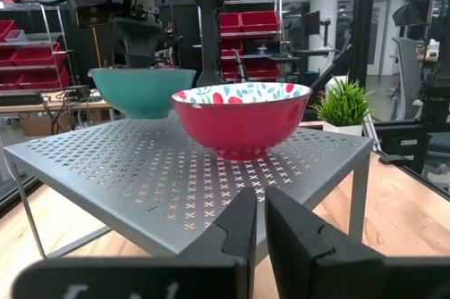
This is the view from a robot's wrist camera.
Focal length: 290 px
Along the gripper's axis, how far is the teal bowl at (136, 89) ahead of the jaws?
Still 20.1 cm.
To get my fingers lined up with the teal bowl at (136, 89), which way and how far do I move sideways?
From here, 11.1 cm to the left.
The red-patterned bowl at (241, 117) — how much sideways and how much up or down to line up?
0.6 cm to the left and 1.3 cm up, then it's aligned.
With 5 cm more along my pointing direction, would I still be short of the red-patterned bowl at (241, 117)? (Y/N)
Y.
